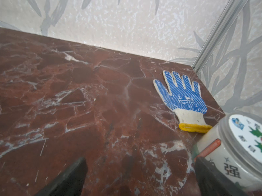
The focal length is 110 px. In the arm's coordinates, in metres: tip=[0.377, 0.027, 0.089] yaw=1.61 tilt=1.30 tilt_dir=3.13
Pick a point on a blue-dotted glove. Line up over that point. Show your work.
Blue-dotted glove: pixel (181, 95)
Spot straight below the gripper: (125, 185)
Error right in the image ≈ 0.140 m
Error up in the image ≈ 0.199 m
Image right, in the arm's axes = (cos(yaw), sin(yaw)) = (cos(1.61), sin(1.61)) = (-0.039, 0.999)
Image up, in the arm's axes = (-sin(yaw), cos(yaw)) = (-0.999, -0.039)
Move = error right × image right + error up × image up = 0.140 × (-0.039, 0.999) + 0.199 × (-0.999, -0.039) = (-0.204, 0.132) m
Goal = tip + move = (0.377, 0.027) + (-0.204, 0.132) = (0.173, 0.159) m
Distance to move = √((-0.204)² + 0.132²) = 0.243 m
Lined up to begin with (within 0.02 m)? 0.243 ≥ 0.02, so no
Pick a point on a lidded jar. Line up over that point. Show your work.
Lidded jar: pixel (251, 149)
Spot straight below the gripper: (125, 185)
Error right in the image ≈ 0.131 m
Error up in the image ≈ 0.020 m
Image right, in the arm's axes = (cos(yaw), sin(yaw)) = (cos(1.61), sin(1.61)) = (-0.039, 0.999)
Image up, in the arm's axes = (-sin(yaw), cos(yaw)) = (-0.999, -0.039)
Move = error right × image right + error up × image up = 0.131 × (-0.039, 0.999) + 0.020 × (-0.999, -0.039) = (-0.025, 0.130) m
Goal = tip + move = (0.377, 0.027) + (-0.025, 0.130) = (0.352, 0.157) m
Distance to move = √((-0.025)² + 0.130²) = 0.132 m
Lined up to begin with (within 0.02 m)? 0.132 ≥ 0.02, so no
